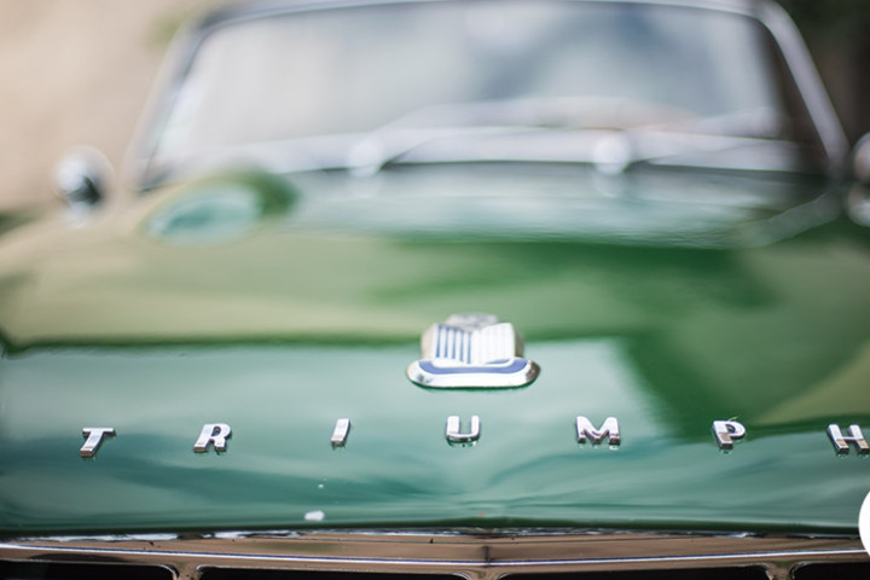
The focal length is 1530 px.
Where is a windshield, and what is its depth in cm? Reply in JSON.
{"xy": [476, 71], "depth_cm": 254.5}
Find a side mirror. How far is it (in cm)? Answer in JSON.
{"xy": [82, 178], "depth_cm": 259.2}
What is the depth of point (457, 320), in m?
1.807
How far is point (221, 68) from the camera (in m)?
2.652
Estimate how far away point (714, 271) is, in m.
1.928
